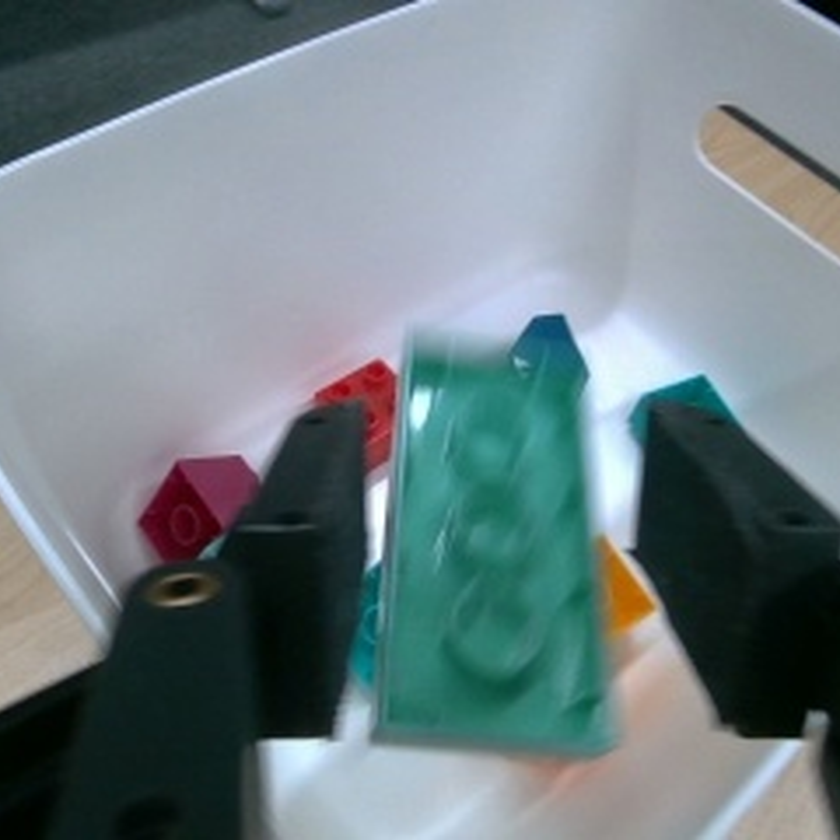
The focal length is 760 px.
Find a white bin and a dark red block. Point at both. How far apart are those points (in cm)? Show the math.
White bin: pixel (439, 173), depth ≈ 26.5 cm
Dark red block: pixel (211, 484), depth ≈ 25.1 cm
Difference in the image plane ≈ 13.1 cm
Depth difference = 26.5 − 25.1 = 1.4 cm
Distance = √(difference in the image plane² + depth difference²) = √(13.1² + 1.4²) = 13.2 cm
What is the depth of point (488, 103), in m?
0.257
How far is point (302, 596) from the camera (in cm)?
7.5
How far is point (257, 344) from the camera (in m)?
0.260
